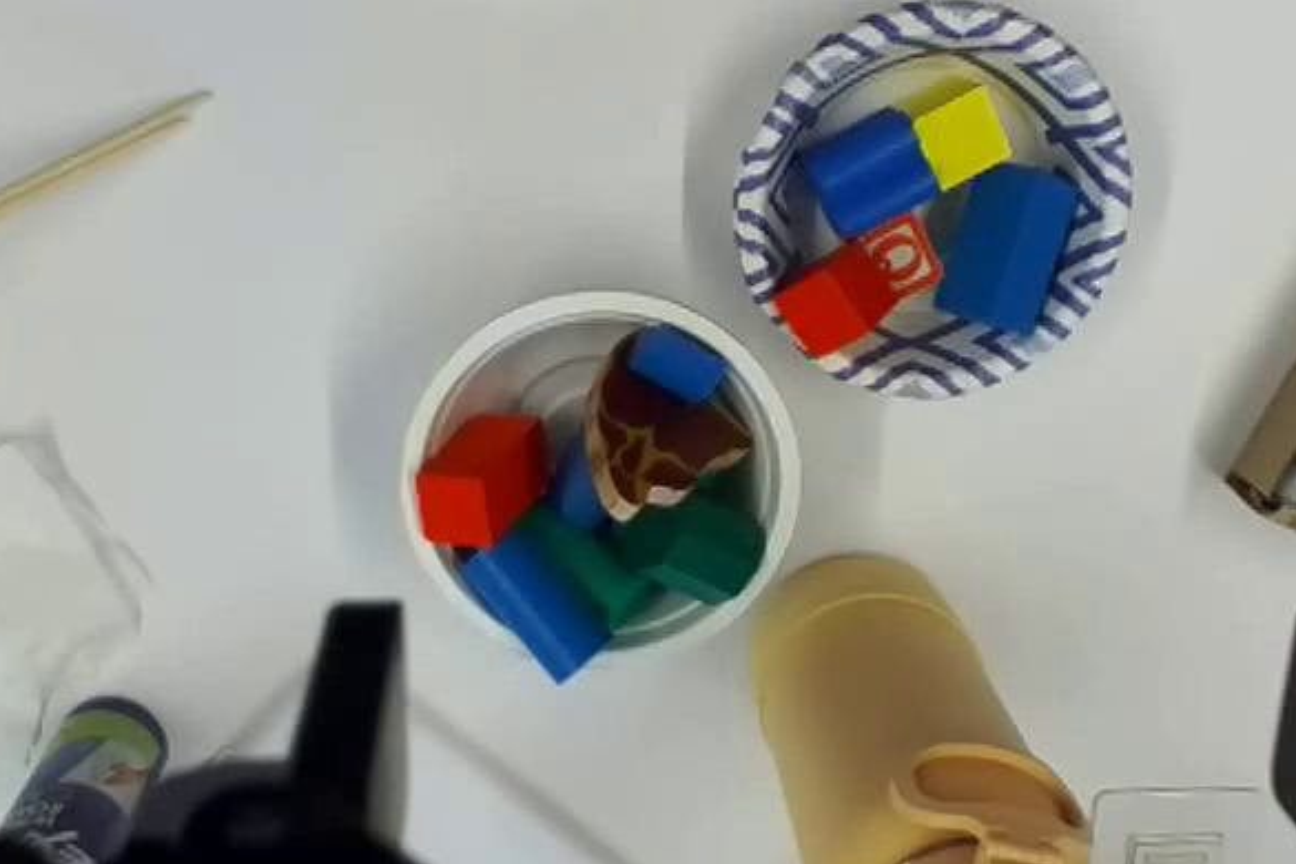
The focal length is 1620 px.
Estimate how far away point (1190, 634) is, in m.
0.705
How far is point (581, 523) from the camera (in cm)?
64.0
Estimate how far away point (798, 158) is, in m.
0.631
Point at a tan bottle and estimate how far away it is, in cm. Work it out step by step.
Position in the image: (865, 701)
Opposite edges: (793, 836), (1041, 762)
Apparent size = sqrt((1041 - 793)^2 + (836 - 762)^2) = 259 px
Actual size ≈ 8.6 cm
Depth = focal length * actual size / apparent size = 1620 * 8.6 / 259 = 53.8 cm
